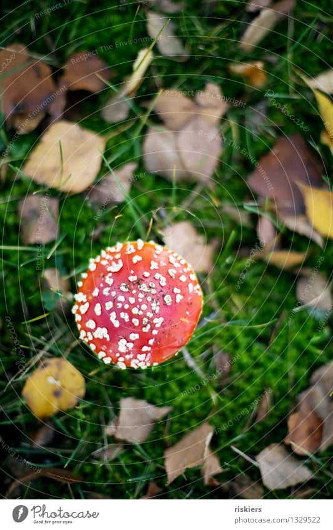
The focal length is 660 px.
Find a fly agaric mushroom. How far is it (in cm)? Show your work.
Location: (137, 304)
Endpoints: (93, 350), (182, 258)
Size in the image = √((182 − 93)² + (350 − 258)²) = 128 px
True size ≈ 7.8 cm
Depth = focal length × true size / size in the image = 660 × 7.8 / 128 = 40.2 cm
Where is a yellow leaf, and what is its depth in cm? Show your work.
Location: (66, 157)
Endpoints: (27, 175), (105, 140)
Size in the image = √((105 − 27)² + (175 − 140)²) = 85 px
True size ≈ 5.8 cm
Depth = focal length × true size / size in the image = 660 × 5.8 / 85 = 45.0 cm
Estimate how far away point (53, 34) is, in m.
0.457
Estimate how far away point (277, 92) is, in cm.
45.9
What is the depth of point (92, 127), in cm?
45.4
